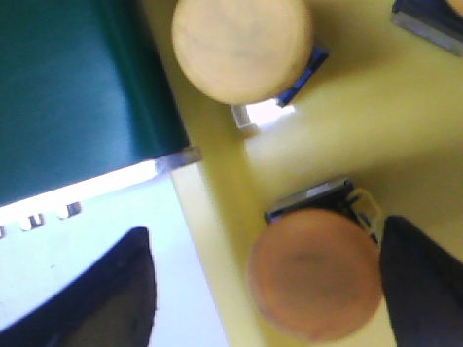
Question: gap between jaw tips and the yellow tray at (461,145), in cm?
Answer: 11.4

